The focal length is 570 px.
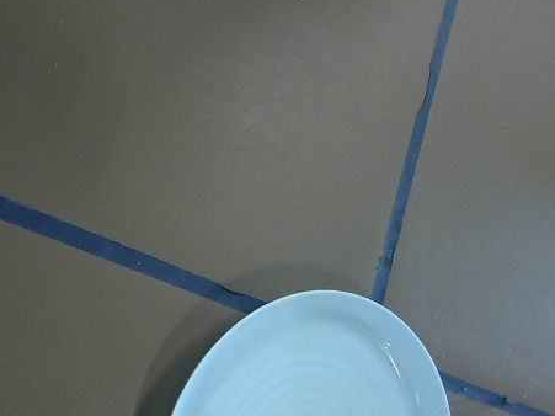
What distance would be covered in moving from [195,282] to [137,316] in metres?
0.04

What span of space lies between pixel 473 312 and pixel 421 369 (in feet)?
0.24

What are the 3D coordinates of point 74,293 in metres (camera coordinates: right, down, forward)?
(-0.098, 0.041, 0.269)

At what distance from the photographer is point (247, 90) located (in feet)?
1.07

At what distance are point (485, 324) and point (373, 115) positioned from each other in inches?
6.57

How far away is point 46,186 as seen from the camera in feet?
0.88

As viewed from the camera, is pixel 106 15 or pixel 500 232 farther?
pixel 500 232

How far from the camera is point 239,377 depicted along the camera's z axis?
11.84 inches

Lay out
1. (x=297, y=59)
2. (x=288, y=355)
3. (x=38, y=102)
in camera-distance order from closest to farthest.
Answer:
(x=38, y=102), (x=288, y=355), (x=297, y=59)

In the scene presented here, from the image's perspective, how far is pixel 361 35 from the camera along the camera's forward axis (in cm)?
37.3

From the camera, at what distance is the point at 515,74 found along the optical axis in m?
0.45

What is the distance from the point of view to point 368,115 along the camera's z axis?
0.37 metres

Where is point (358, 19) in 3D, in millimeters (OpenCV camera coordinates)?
(52, -122, 373)

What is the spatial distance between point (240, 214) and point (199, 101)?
66 millimetres

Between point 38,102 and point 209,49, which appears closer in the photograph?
point 38,102

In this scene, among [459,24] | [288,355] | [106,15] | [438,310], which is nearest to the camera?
[106,15]

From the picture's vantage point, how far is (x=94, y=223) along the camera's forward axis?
0.909 ft

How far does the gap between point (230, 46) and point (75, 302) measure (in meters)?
0.16

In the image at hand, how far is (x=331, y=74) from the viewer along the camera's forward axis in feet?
1.18

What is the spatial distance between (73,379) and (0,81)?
145 mm

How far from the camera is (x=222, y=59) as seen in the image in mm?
320

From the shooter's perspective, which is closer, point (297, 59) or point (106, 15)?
point (106, 15)

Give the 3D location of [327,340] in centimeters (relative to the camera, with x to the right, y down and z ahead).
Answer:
(2.8, 7.5, 32.9)
